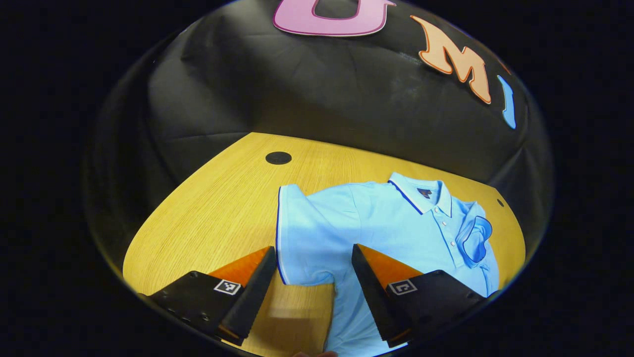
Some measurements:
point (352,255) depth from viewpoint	0.142 metres
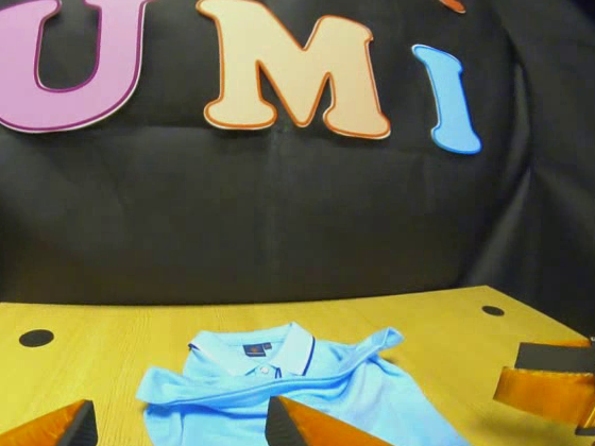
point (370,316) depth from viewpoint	0.523 metres
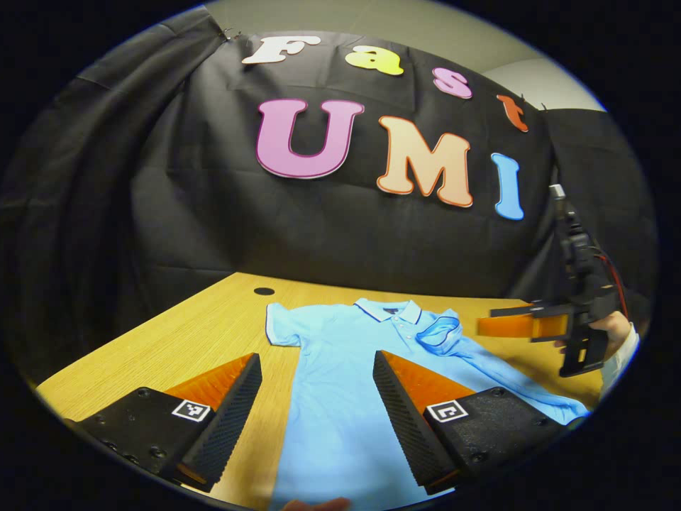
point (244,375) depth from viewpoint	0.101 metres
